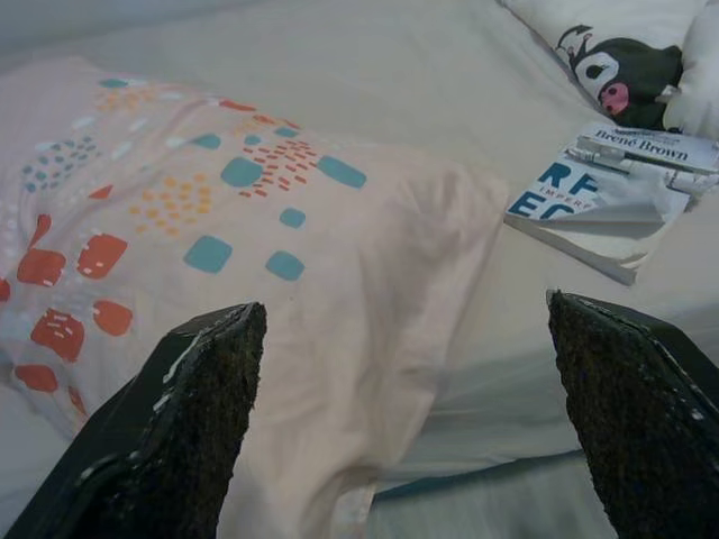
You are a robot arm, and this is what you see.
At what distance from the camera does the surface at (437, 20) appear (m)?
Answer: It's about 0.790 m away.
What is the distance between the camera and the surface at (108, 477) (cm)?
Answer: 5.5 cm from the camera.
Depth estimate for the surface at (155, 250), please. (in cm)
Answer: The surface at (155, 250) sits about 30.3 cm away.
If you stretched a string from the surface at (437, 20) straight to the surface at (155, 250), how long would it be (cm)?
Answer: 69.6 cm
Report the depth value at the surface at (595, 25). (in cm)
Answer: Depth: 61.7 cm.
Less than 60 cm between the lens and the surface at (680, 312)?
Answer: Yes.
